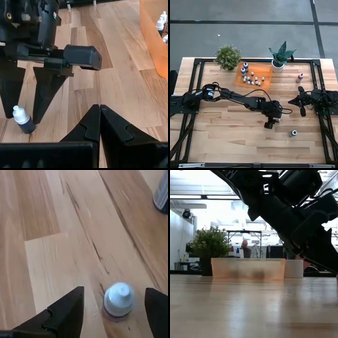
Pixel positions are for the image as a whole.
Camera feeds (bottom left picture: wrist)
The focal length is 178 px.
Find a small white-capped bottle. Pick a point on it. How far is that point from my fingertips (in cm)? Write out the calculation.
Where the fingertips would meet: at (118, 296), depth ≈ 11.0 cm
Small white-capped bottle: at (118, 300), depth ≈ 8.7 cm
Forward = object depth - fingertip depth = 8.7 - 11.0 = -2.3 cm
Right of the fingertips ≈ -0.2 cm
Down from the fingertips ≈ -0.2 cm
Total distance = √(forward² + right² + down²) = √((-2.3)² + (-0.2)² + (-0.2)²) = 2.3 cm
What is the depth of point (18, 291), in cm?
13.0
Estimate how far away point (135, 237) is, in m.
0.153
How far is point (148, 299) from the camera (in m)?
0.101
